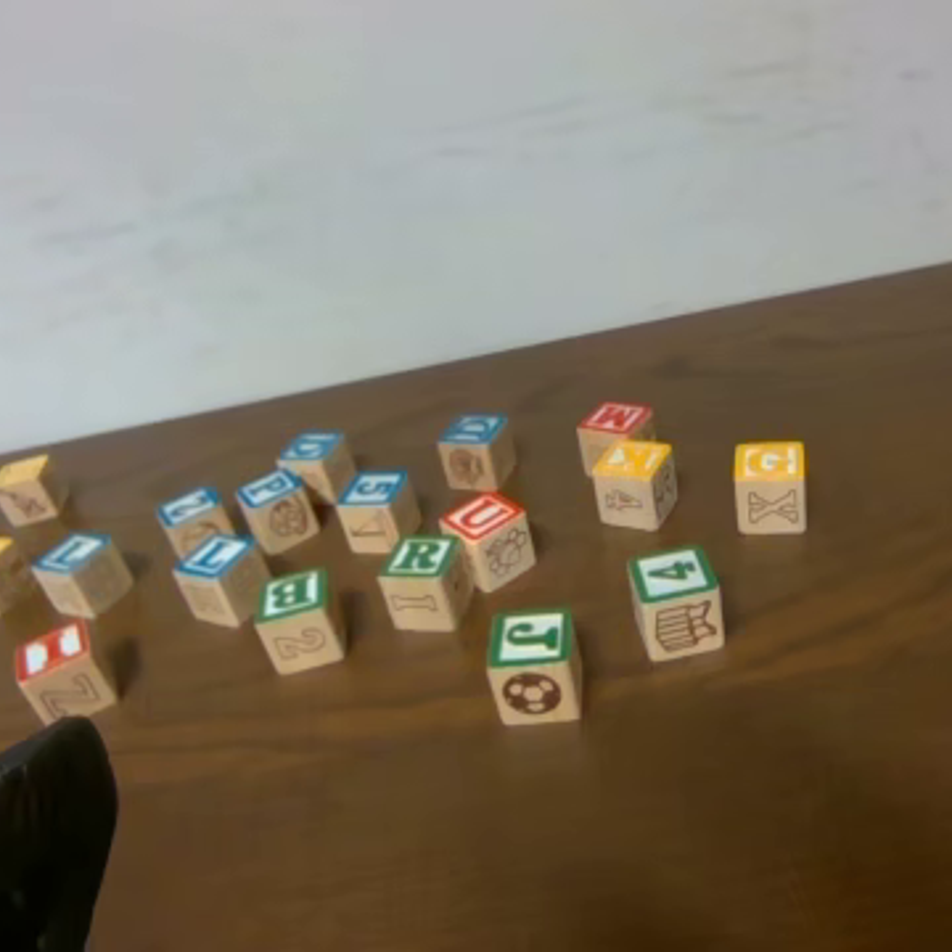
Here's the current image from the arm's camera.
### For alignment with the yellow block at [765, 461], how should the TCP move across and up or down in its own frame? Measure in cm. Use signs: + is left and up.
(-10.6, -8.4)

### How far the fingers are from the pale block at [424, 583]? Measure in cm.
27.1

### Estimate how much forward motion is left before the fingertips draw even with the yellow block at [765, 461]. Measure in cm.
28.1

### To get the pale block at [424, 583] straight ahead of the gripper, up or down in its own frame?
down

